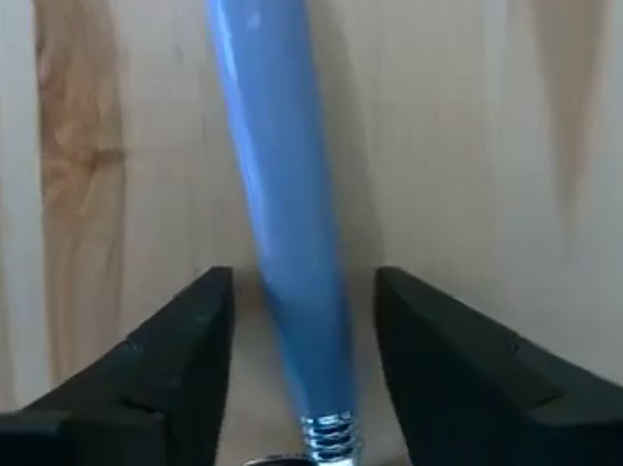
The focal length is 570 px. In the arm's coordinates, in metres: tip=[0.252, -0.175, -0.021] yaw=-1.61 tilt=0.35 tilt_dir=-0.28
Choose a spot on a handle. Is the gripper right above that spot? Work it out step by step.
Handle: pixel (257, 9)
Spot straight below the gripper: (308, 295)
Offset right in the image ≈ -0.012 m
Offset up in the image ≈ 0.047 m
Image right, in the arm's axes = (cos(yaw), sin(yaw)) = (cos(-1.61), sin(-1.61)) = (-0.039, -0.999)
Image up, in the arm's axes = (-sin(yaw), cos(yaw)) = (0.999, -0.039)
Move = offset right × image right + offset up × image up = -0.012 × (-0.039, -0.999) + 0.047 × (0.999, -0.039) = (0.047, 0.010) m
Target = tip + move = (0.252, -0.175) + (0.047, 0.010) = (0.299, -0.165) m
Length of the move = √(0.047² + 0.010²) = 0.048 m
Lined up (within 0.02 m)? 0.048 ≥ 0.02, so no
